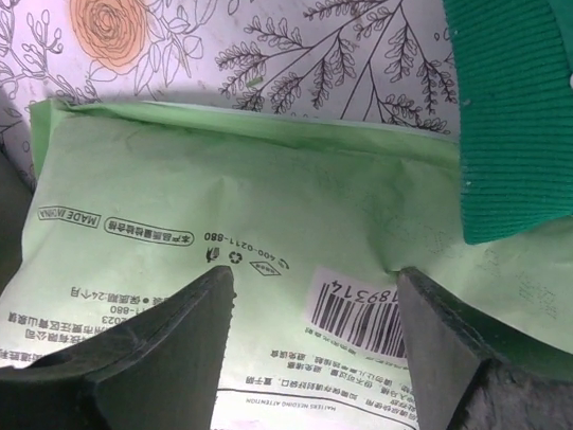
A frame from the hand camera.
Could you estimate how far point (315,70) is from the camera? [m]
0.163 metres.

i need the depth for point (560,23)
[m]
0.098 metres.

i need the depth for point (433,236)
[m]
0.144 metres.

Would point (248,290) be more than 0.4 metres from the camera in this shot?
No.

between point (127,327) and point (65,242) which is further from camera
Point (65,242).

Depth of point (17,310) from the viewer? [m]
0.162 metres.

